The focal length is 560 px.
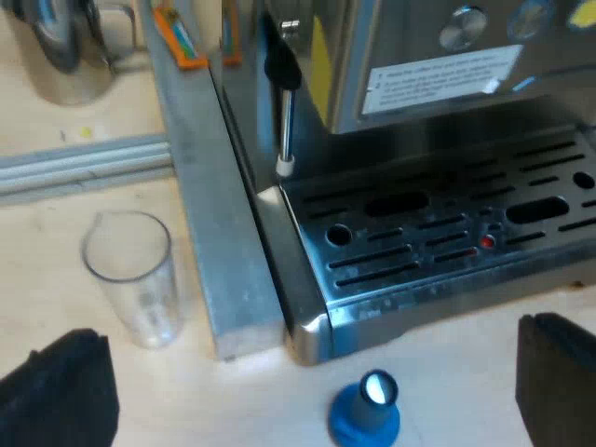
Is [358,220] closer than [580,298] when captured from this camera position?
Yes

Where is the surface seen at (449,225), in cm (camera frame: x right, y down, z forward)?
(11.4, -0.9, 44.7)

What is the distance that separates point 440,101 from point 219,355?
0.253 meters

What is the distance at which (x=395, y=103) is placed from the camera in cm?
25.0

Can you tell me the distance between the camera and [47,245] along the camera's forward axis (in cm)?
47.5

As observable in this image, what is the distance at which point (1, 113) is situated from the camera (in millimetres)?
547

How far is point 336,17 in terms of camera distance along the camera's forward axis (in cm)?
22.2

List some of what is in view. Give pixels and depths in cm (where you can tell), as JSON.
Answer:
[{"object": "table", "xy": [47, 233], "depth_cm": 48.1}, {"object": "machine", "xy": [438, 251], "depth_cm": 43.3}, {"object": "metal bar", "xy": [209, 214], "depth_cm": 44.2}, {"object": "glass", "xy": [130, 275]}, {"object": "blue tamper", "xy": [365, 414], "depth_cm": 36.5}]

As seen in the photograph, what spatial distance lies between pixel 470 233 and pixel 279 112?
0.585 feet

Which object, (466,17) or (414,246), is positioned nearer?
(466,17)

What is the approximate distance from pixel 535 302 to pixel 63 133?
1.486 feet

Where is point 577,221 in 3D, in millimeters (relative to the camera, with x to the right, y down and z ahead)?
(219, -13, 459)

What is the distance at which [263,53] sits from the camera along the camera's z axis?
36.2 cm

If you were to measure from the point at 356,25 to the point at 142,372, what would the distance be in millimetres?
309

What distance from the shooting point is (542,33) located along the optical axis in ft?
0.787

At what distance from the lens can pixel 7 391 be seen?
0.089 meters

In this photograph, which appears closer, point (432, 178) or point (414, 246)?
point (414, 246)

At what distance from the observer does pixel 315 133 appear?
420 millimetres
